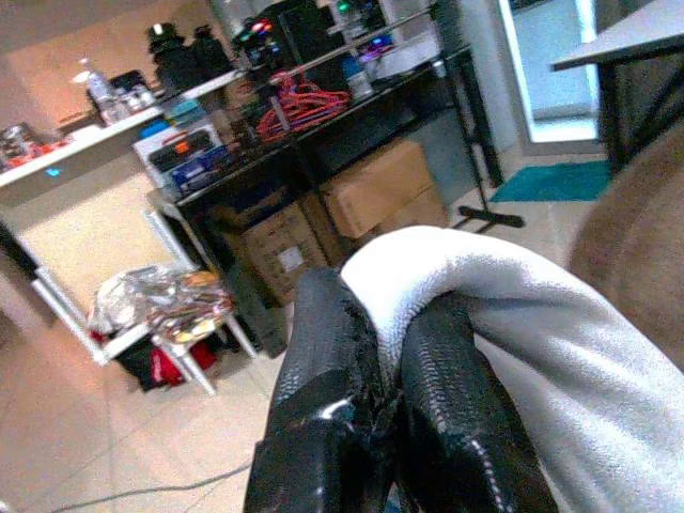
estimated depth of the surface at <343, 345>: 0.065 metres.
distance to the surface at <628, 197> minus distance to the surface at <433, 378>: 0.450 metres.
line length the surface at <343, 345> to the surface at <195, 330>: 1.516 metres.
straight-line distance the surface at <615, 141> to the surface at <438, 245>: 0.964 metres.
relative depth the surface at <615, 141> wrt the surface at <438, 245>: 0.779 metres.
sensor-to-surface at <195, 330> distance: 1.473 metres.
